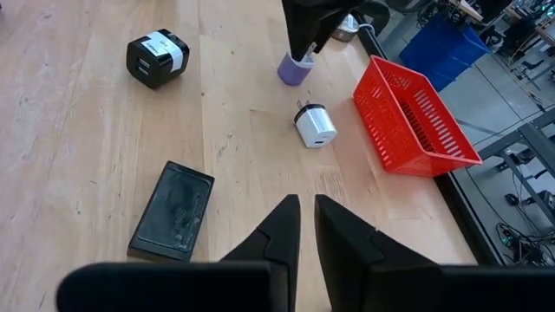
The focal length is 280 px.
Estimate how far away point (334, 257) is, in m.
0.08
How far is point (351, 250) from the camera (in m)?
0.07
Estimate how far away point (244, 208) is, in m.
0.21
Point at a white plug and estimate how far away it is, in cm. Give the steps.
Pixel: (313, 120)
Edges: (304, 105), (324, 145)
Apparent size = √((324 - 304)² + (145 - 105)²) = 45 px
Real size ≈ 4.4 cm
Depth = focal length · real size / apparent size = 280 · 4.4 / 45 = 27.4 cm
